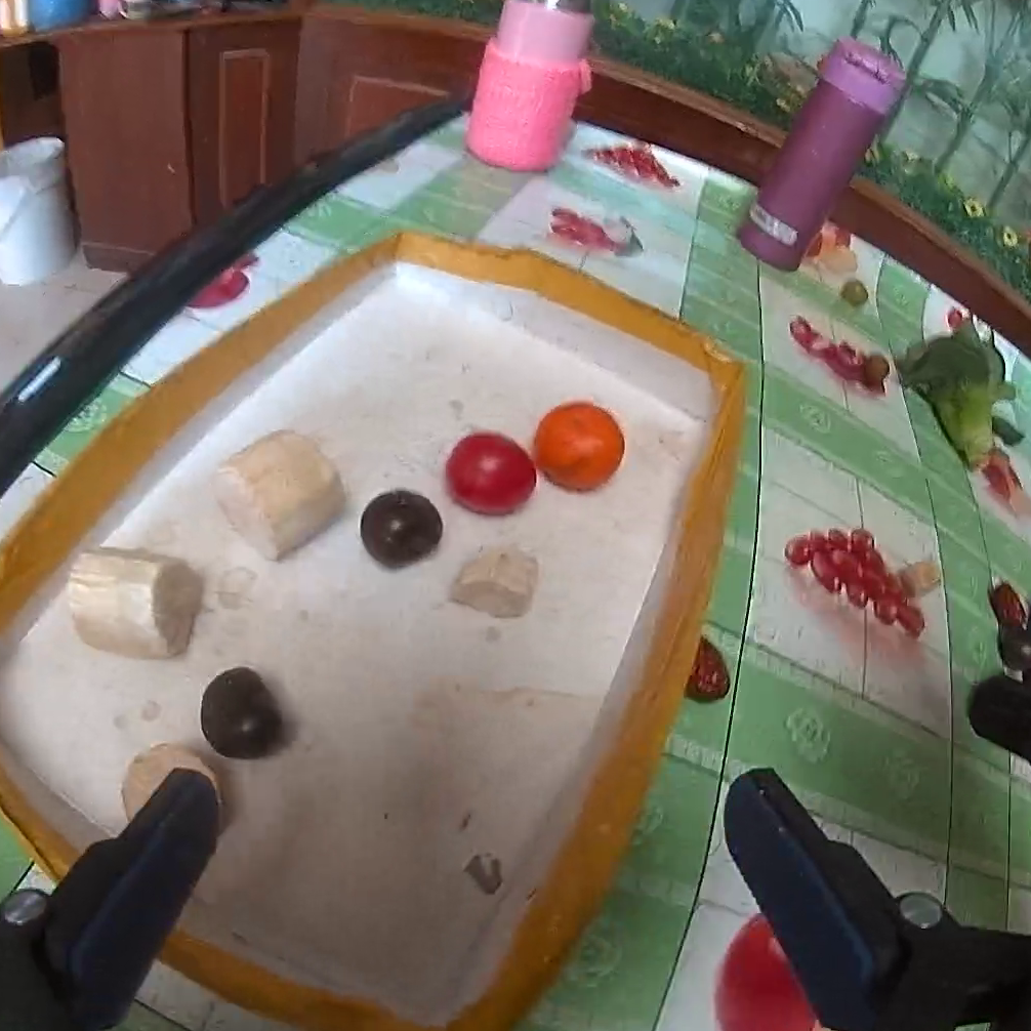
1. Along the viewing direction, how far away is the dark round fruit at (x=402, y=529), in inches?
8.1 inches
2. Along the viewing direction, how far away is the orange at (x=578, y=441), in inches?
9.0 inches
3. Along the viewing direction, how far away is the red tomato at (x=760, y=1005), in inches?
6.4 inches
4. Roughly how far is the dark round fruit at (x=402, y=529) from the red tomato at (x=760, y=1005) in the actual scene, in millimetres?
205 millimetres
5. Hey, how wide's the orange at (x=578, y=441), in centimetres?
3.5 centimetres
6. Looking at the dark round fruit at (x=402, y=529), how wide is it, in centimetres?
2.7 centimetres
